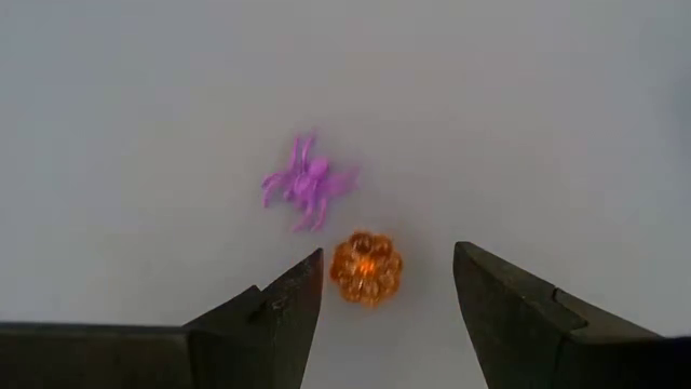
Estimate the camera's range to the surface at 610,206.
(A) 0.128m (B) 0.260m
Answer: A
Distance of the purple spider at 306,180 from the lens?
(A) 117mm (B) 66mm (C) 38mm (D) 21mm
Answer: A
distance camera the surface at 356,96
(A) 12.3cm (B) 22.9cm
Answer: A
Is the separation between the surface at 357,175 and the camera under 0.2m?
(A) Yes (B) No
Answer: A
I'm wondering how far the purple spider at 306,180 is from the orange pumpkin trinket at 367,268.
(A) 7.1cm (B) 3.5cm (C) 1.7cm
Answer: B
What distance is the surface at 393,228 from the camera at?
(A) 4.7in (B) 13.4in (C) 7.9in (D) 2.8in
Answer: A
